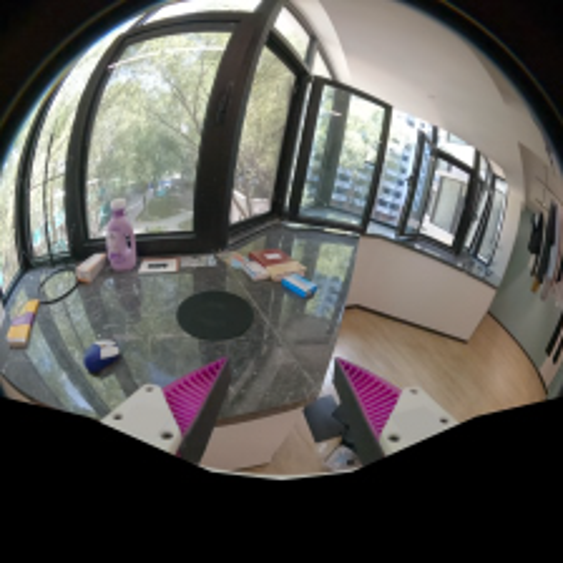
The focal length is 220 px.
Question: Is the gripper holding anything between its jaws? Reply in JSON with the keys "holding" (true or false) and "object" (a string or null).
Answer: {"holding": false, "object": null}

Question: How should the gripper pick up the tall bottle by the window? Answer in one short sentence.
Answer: Grip it around the middle of its body and keep it upright as you lift.

Question: So how far is the spot at pixel (x=413, y=403) from the spot at pixel (x=383, y=114)? (Unit: cm)
Answer: 189 cm

Question: How far would I have to move to get from the dark round mat @ (x=217, y=312) to the pink bottle @ (x=119, y=240) in a straight line? (Unit: cm)
Answer: 48 cm

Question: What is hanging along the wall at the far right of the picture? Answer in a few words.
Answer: What look like clothes

